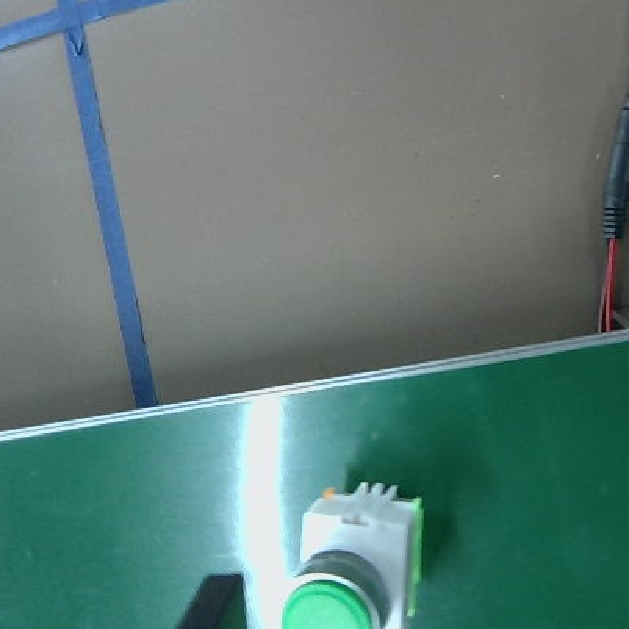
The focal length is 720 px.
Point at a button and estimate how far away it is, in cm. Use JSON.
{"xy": [354, 596], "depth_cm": 20.4}
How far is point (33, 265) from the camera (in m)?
0.329
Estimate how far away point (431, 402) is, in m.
0.233
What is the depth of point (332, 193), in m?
0.305
